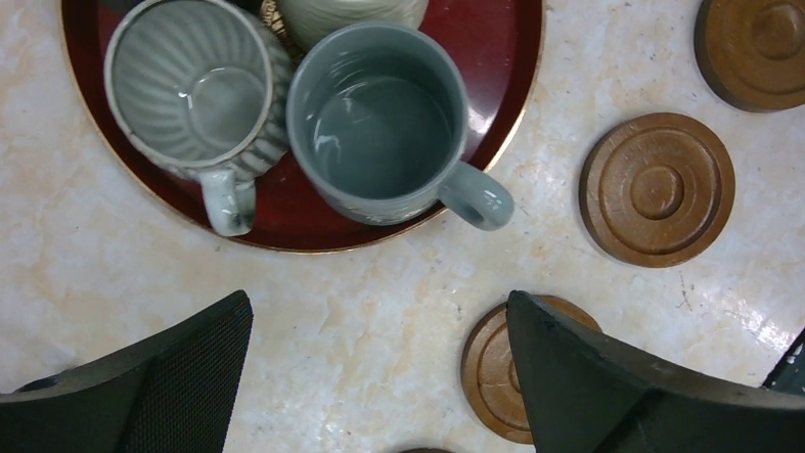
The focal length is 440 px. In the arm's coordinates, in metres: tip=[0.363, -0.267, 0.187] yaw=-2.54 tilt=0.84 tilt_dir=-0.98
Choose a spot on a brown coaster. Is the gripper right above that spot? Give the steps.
Brown coaster: at (659, 178)
Going straight down, the gripper lands at: (374, 265)
Error right in the image ≈ 0.203 m
Error up in the image ≈ 0.064 m
Image right, in the arm's axes = (cos(yaw), sin(yaw)) = (cos(-2.54), sin(-2.54)) = (-0.824, -0.566)
Image up, in the arm's axes = (-sin(yaw), cos(yaw)) = (0.566, -0.824)
Move = error right × image right + error up × image up = 0.203 × (-0.824, -0.566) + 0.064 × (0.566, -0.824) = (-0.131, -0.168) m
Target = tip + move = (0.363, -0.267) + (-0.131, -0.168) = (0.232, -0.435) m
Length of the move = √((-0.131)² + (-0.168)²) = 0.213 m
Lined up (within 0.02 m)? 0.213 ≥ 0.02, so no
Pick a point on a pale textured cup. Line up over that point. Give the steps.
Pale textured cup: at (197, 71)
Going straight down, the gripper lands at: (374, 265)
Error right in the image ≈ -0.114 m
Error up in the image ≈ 0.126 m
Image right, in the arm's axes = (cos(yaw), sin(yaw)) = (cos(-2.54), sin(-2.54)) = (-0.824, -0.566)
Image up, in the arm's axes = (-sin(yaw), cos(yaw)) = (0.566, -0.824)
Move = error right × image right + error up × image up = -0.114 × (-0.824, -0.566) + 0.126 × (0.566, -0.824) = (0.165, -0.039) m
Target = tip + move = (0.363, -0.267) + (0.165, -0.039) = (0.528, -0.306) m
Length of the move = √(0.165² + (-0.039)²) = 0.170 m
Lined up already (within 0.02 m)? 0.170 ≥ 0.02, so no
